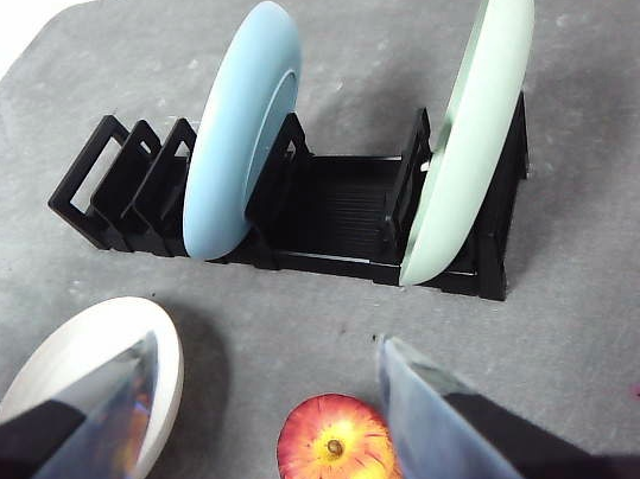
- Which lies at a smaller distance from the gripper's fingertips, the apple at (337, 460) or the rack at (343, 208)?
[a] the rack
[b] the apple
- b
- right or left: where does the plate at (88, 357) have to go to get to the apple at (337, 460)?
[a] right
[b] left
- a
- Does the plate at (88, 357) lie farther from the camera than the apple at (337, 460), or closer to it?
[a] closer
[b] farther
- b
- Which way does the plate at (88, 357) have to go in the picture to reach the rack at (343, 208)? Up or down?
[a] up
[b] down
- a
